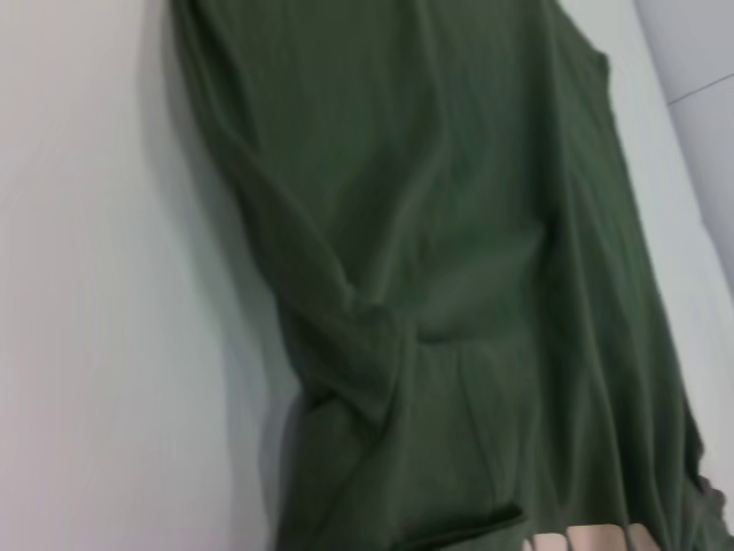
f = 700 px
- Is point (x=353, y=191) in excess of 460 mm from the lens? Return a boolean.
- false
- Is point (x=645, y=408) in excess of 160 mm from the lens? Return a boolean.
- true
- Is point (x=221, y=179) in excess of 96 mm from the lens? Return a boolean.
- true
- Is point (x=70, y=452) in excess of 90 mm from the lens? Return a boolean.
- true
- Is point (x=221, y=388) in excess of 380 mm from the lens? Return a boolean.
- false
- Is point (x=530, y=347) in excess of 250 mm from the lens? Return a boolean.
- true
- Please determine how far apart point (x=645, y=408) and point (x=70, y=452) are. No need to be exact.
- about 323 mm
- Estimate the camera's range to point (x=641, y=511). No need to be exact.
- about 353 mm
